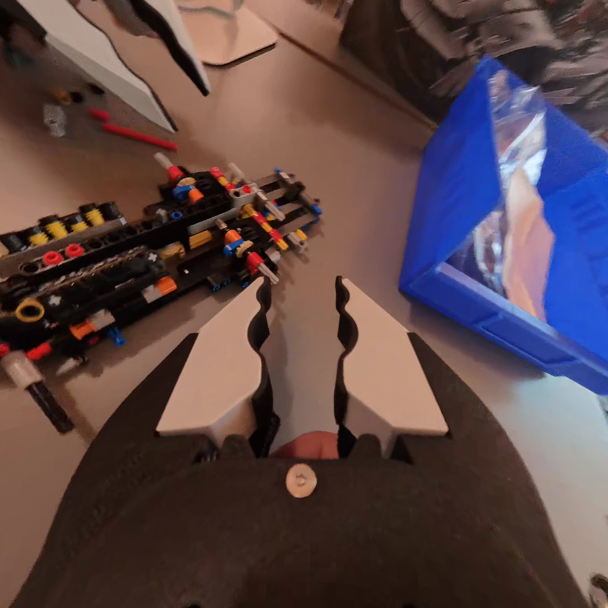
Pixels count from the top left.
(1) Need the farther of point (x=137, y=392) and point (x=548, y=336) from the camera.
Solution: Point (x=548, y=336).
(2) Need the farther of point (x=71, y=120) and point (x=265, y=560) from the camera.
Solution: Point (x=71, y=120).
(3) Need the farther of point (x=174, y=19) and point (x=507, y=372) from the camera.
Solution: Point (x=507, y=372).
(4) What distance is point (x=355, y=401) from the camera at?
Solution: 6.9cm.
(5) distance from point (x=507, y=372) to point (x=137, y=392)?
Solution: 28.8cm.
